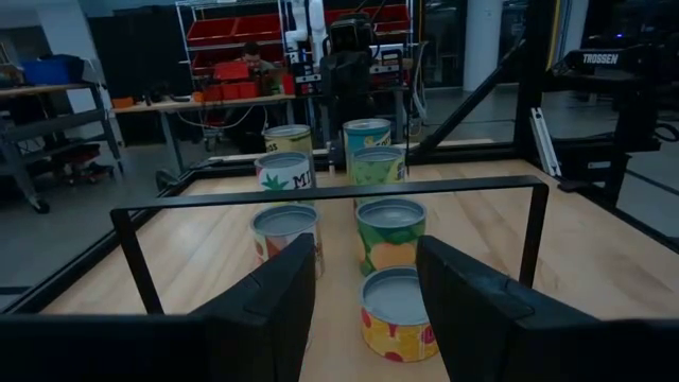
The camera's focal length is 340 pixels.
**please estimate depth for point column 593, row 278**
approximately 14.3 inches

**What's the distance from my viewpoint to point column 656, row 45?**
approximately 21.6 inches

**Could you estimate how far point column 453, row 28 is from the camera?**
approximately 175.8 inches

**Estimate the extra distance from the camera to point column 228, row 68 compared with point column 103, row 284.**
approximately 103.6 inches

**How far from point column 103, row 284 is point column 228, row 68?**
approximately 117.8 inches

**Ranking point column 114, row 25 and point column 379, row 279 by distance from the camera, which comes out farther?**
point column 114, row 25

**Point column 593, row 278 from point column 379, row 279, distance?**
approximately 9.9 inches

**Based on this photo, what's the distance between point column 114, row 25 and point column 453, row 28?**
approximately 153.1 inches

